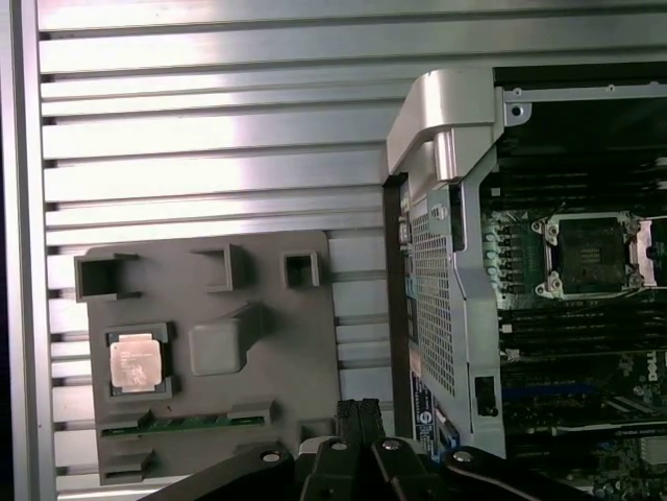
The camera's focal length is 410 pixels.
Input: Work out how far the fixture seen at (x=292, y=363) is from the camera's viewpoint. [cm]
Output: 36.9
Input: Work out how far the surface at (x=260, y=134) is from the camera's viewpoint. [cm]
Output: 37.9
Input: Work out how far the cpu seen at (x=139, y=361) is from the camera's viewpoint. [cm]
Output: 35.1
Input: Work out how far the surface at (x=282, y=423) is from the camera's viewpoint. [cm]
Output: 36.6
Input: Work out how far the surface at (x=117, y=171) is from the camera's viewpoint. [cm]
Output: 37.7
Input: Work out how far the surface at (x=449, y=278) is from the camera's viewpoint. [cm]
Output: 22.8
